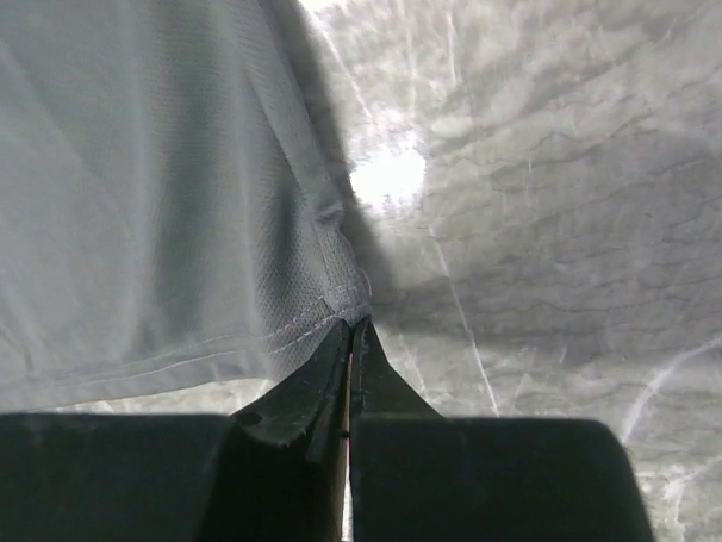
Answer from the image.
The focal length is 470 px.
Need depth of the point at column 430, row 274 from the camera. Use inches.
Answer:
5.5 in
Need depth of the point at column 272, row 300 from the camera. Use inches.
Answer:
6.1 in
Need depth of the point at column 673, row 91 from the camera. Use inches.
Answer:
3.7 in
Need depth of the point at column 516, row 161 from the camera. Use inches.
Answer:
4.5 in
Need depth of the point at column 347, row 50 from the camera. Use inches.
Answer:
4.5 in
